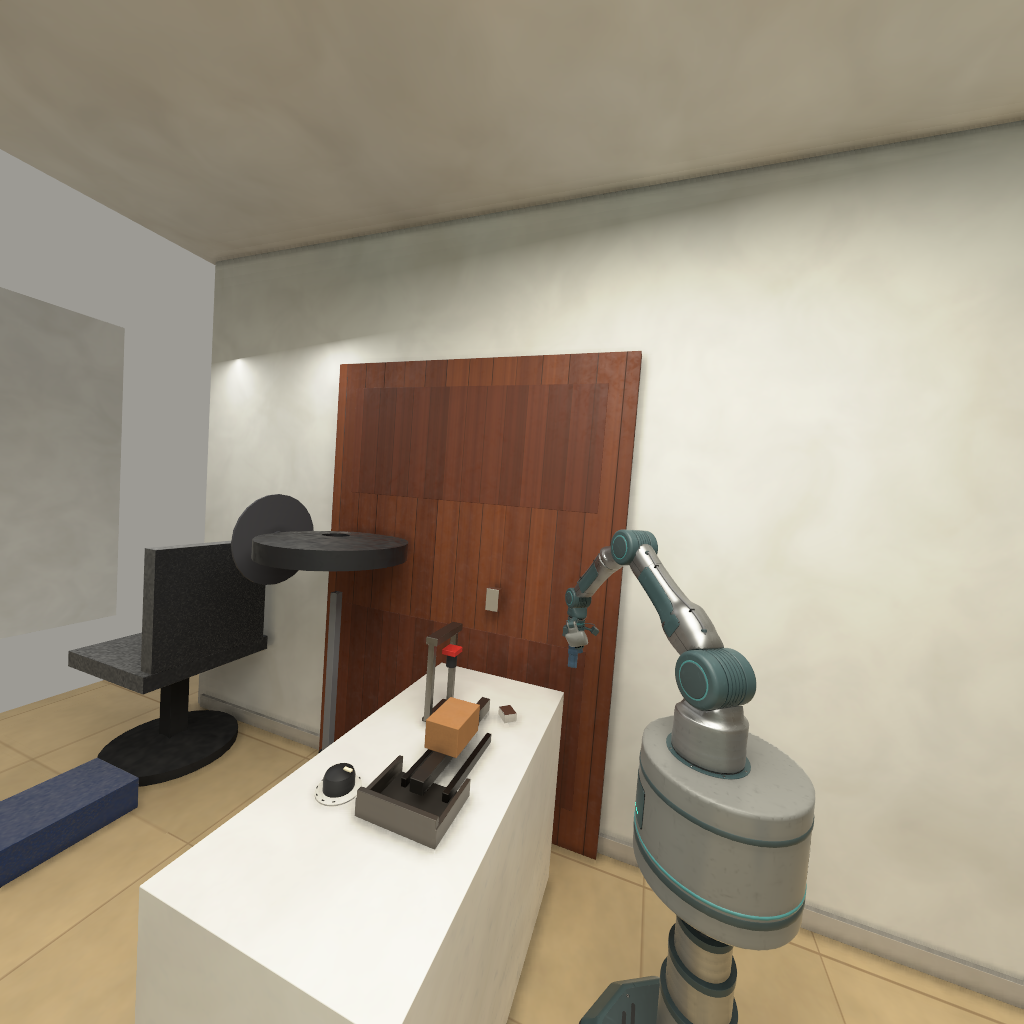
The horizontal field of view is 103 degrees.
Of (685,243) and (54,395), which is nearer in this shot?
(685,243)

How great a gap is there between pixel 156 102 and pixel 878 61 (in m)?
2.38

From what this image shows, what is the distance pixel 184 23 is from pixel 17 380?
385.5cm

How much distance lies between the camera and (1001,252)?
4.318 ft

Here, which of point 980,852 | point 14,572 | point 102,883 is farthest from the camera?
point 14,572

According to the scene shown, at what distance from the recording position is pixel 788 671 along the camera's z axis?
1.54 m

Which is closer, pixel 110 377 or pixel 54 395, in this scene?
pixel 54 395

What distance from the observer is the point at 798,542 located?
152.2cm

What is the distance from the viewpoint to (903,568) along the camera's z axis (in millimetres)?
1417

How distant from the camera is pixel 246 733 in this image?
7.924 ft

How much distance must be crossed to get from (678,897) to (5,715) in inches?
148.17

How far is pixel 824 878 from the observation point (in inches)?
59.60

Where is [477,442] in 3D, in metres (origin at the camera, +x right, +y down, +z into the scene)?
(-0.163, -0.328, 1.894)

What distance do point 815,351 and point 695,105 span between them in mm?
925

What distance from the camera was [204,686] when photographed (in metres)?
2.66

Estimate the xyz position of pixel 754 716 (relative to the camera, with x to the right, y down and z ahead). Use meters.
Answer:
(0.954, 0.805, 1.582)

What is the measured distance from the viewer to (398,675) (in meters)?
2.07

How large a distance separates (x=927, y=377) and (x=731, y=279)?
751 mm

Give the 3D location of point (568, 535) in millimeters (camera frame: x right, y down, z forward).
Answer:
(247, 103, 1758)

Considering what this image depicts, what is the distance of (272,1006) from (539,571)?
137.3cm

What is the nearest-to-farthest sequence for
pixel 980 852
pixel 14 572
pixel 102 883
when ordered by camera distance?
pixel 980 852, pixel 102 883, pixel 14 572

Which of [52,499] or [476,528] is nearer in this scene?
[476,528]

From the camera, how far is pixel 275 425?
94.73 inches
